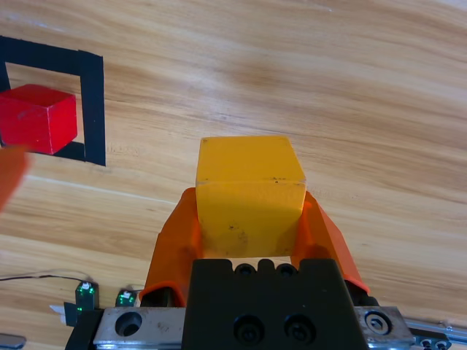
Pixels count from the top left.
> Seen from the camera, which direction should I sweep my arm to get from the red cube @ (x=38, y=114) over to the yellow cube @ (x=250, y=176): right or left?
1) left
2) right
2)
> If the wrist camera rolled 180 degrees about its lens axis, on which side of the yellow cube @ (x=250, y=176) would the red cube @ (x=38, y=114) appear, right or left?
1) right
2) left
1)
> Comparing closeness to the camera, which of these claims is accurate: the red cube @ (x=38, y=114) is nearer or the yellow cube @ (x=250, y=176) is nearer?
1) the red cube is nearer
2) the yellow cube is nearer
2)
